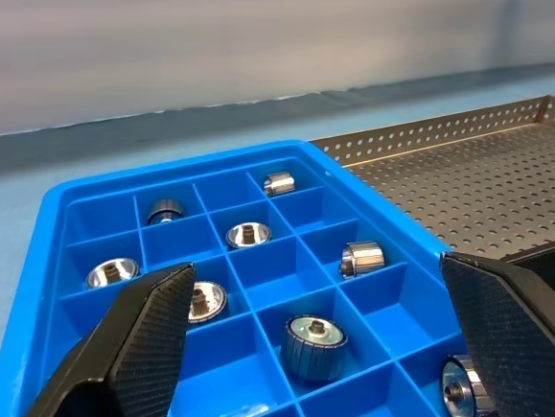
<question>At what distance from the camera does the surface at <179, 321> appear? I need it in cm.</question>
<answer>9.3 centimeters.</answer>
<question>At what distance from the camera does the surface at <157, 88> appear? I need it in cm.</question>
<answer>58.8 centimeters.</answer>
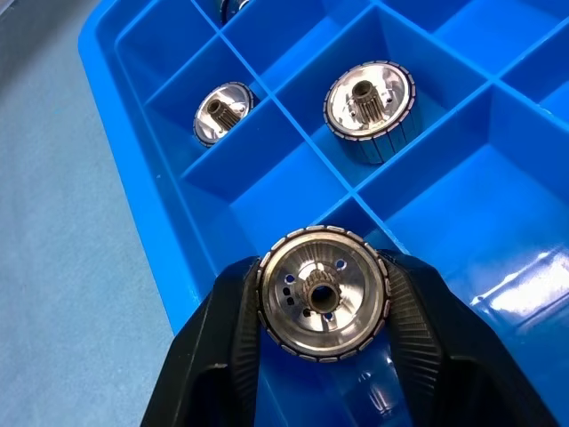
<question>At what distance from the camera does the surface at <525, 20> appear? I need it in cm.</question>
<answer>13.9 centimeters.</answer>
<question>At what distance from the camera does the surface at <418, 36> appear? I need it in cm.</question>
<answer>12.1 centimeters.</answer>
